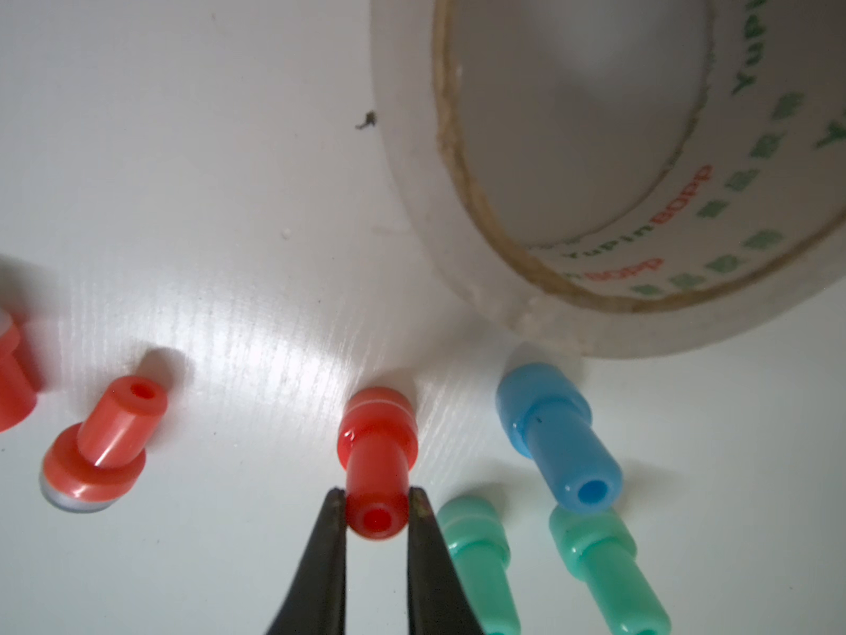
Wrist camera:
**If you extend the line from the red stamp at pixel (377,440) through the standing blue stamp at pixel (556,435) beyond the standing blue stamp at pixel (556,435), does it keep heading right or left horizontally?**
Right.

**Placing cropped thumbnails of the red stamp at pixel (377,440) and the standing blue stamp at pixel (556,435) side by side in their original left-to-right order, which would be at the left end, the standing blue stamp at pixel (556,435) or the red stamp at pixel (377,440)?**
The red stamp.

